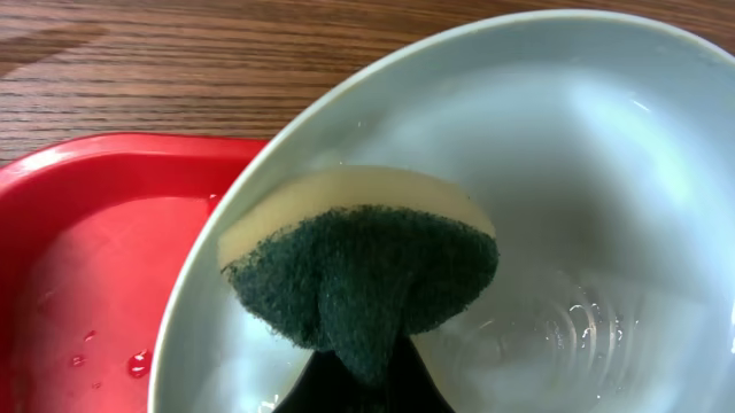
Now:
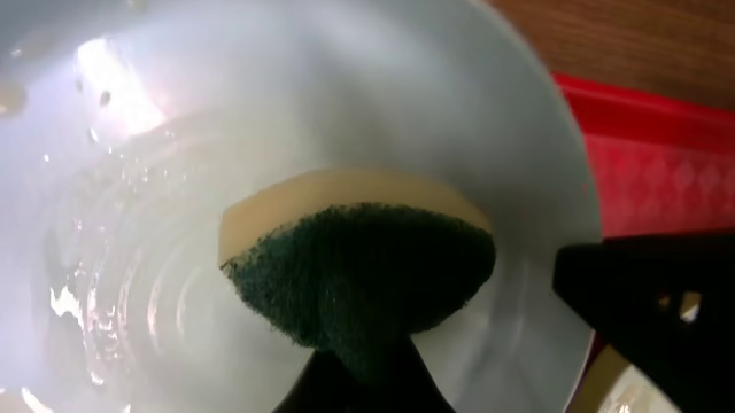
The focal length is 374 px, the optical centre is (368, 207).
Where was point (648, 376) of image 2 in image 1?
moved
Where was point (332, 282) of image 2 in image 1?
moved
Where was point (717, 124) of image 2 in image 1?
out of view
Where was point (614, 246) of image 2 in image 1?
moved
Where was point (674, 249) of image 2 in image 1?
moved
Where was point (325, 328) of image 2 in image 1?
on the gripper
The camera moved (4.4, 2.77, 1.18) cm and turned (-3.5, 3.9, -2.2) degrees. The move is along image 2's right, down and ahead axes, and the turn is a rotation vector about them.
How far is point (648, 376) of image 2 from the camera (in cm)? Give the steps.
Match in image 1: it moved, so can't triangulate
Depth by eye ≈ 8.4 cm
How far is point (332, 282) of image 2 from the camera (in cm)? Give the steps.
Match in image 1: it moved, so can't triangulate
Depth by eye ≈ 6.5 cm
